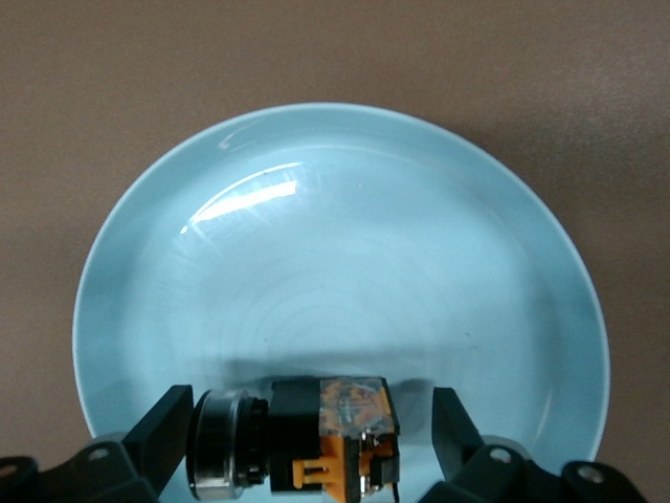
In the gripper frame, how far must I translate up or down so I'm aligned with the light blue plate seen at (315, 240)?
up 69 mm

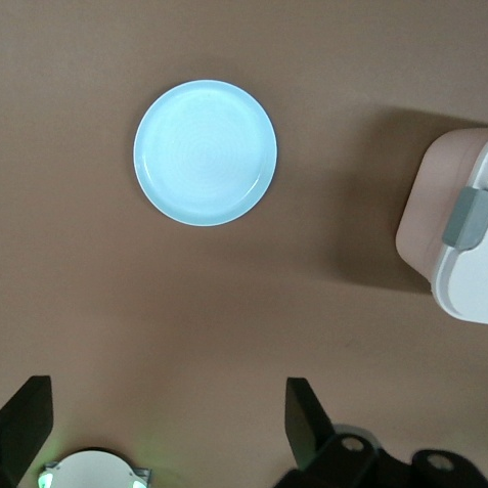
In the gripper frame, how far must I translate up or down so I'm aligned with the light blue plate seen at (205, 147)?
up 165 mm

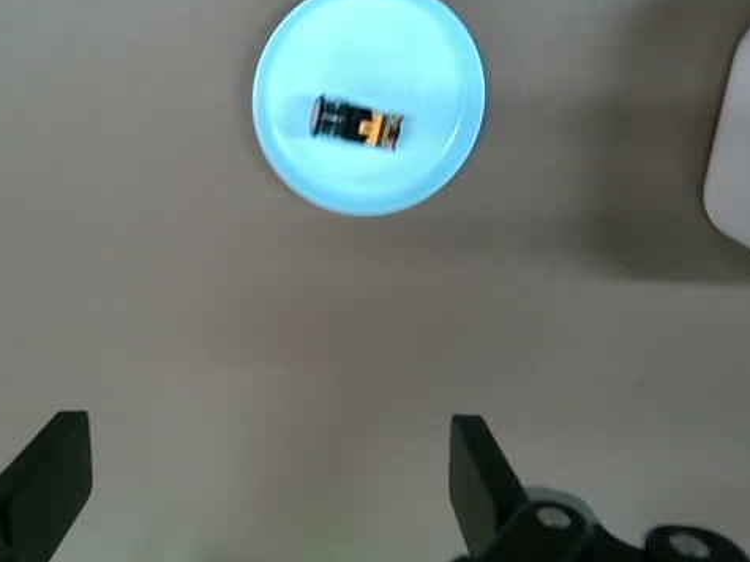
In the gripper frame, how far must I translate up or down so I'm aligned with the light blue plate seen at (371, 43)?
up 172 mm

